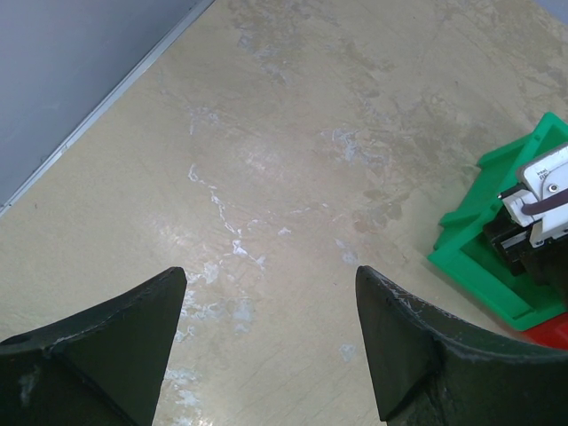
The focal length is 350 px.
the point at (346, 242) camera range: 36 centimetres
camera-to-point at (233, 74) distance: 37 centimetres
the point at (198, 253) camera distance: 33 centimetres
more remote of the point at (12, 243) and the point at (160, 54): the point at (160, 54)
estimated depth of the point at (520, 172): 23 centimetres
